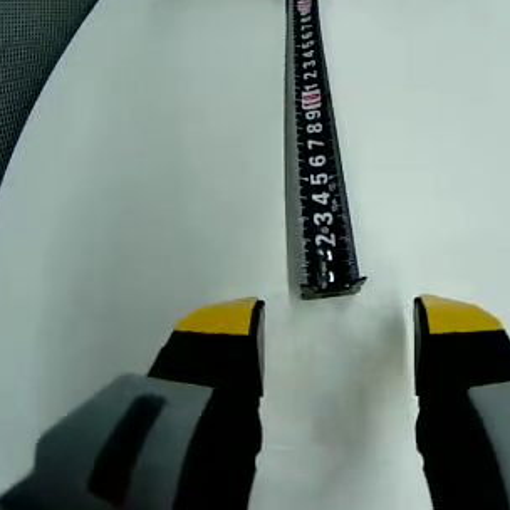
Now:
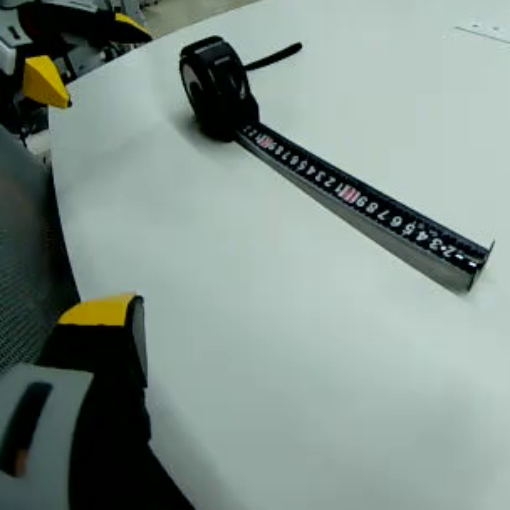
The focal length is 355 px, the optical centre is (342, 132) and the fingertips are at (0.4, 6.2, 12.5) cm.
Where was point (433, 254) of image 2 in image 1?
[305, 227]
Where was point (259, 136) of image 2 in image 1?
out of view
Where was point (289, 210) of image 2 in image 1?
[257, 85]
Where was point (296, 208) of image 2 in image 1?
[263, 86]
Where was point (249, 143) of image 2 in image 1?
out of view
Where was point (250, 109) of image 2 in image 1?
out of view
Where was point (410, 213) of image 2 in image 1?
[335, 165]
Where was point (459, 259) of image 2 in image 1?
[325, 258]
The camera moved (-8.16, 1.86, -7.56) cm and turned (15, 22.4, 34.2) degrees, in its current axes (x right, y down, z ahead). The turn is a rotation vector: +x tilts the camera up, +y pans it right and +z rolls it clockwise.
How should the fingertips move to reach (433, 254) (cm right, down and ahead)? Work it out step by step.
In image 1: (305, 227)
Lens distortion: small
Without the rotation = (305, 227) rotated by (-15, -22.4, -34.2) degrees = (255, 399)
Parallax in x = 255 − 433 = -178 px
Pixels from centre = 255 − 342 = -87 px
Depth = (focal length × move right − pixels from centre × move ahead) ÷ parallax = (355 × (-8.16) − (-87) × (-7.56)) ÷ (-178) = (-2896.8 − 657.72) ÷ (-178) = -3554.52 ÷ (-178) = 20.0 cm
Right of the camera ≈ 5.5 cm
Down from the camera ≈ 7.3 cm
Offset = (right, down, depth) − fingertips = (5.5, 7.3, 20.0) − (0.4, 6.2, 12.5) = (5.1, 1.1, 7.5) cm
Between the fingers? no
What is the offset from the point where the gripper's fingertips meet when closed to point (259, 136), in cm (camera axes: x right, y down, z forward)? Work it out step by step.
In image 1: out of view, so can't triangulate
Depth by eye ≈ 30.6 cm
Right of the camera ≈ -7.4 cm
Down from the camera ≈ 0.4 cm
Offset = (right, down, depth) − fingertips = (-7.4, 0.4, 30.6) − (0.4, 6.2, 12.5) = (-7.8, -5.8, 18.1) cm
Between the fingers? no
